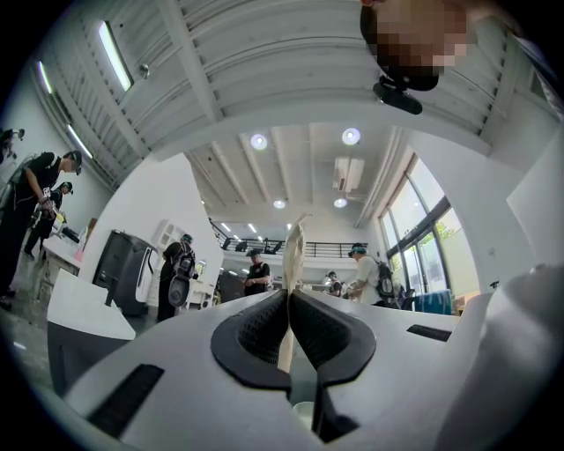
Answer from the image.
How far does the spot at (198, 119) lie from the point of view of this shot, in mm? About 1358 millimetres.
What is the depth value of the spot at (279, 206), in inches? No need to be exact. About 250 inches.
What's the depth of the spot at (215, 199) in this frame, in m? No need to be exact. About 7.90 metres.
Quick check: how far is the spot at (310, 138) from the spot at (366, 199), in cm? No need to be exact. About 346 centimetres.
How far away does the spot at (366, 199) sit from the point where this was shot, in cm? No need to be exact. About 530 centimetres.
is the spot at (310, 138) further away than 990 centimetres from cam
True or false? False.
